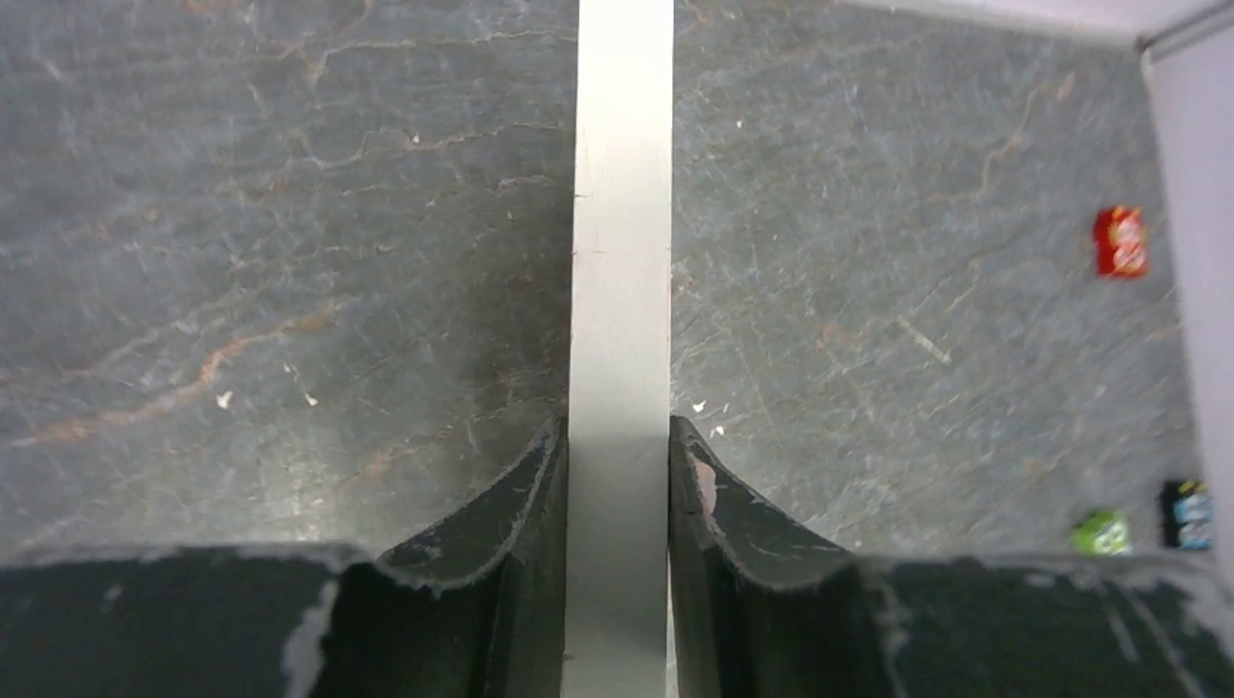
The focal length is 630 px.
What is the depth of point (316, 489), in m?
0.386
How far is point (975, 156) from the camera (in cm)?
59.8
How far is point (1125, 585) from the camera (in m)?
0.033
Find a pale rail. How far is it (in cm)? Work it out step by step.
Pixel: (620, 218)
Edge pixels: (571, 349), (670, 349)
Size in the image = 670 - 571 = 99 px
True size ≈ 2.1 cm
Depth = focal length × true size / size in the image = 630 × 2.1 / 99 = 13.4 cm
